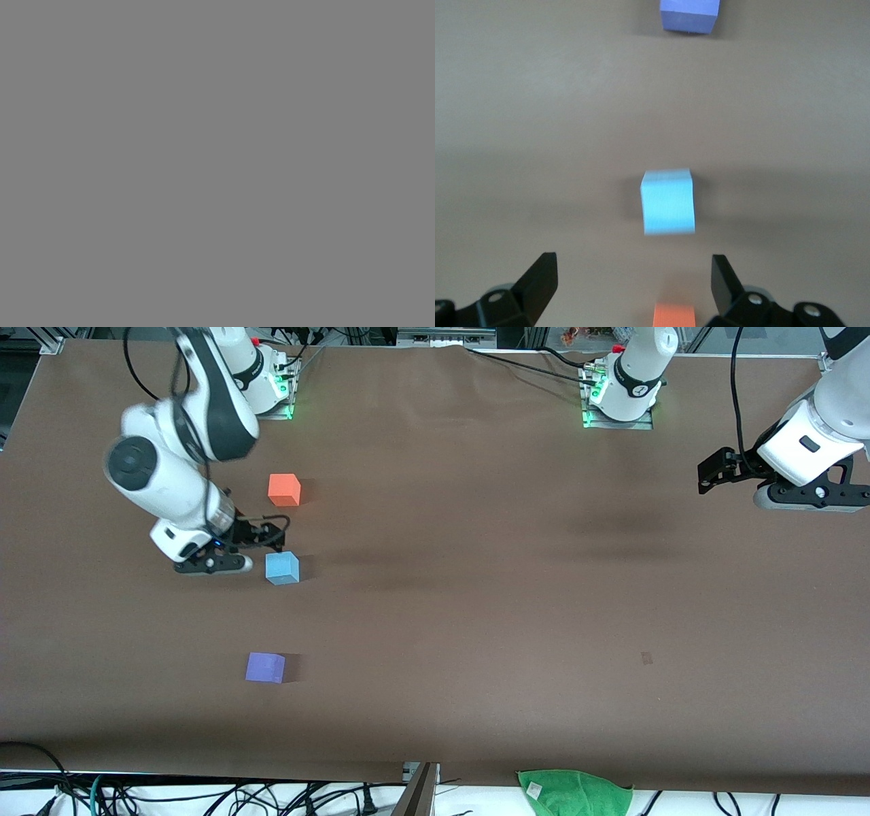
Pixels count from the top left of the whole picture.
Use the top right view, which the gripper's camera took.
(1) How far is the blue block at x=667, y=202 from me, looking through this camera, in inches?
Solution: 11.9 inches
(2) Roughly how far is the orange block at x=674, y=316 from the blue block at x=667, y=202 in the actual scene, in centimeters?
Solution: 19.4 centimeters
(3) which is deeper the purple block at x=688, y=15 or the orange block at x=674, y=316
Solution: the orange block
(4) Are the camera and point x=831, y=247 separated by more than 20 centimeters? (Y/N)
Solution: Y
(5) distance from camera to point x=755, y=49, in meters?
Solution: 0.321 meters
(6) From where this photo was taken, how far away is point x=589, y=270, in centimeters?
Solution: 38.7 centimeters
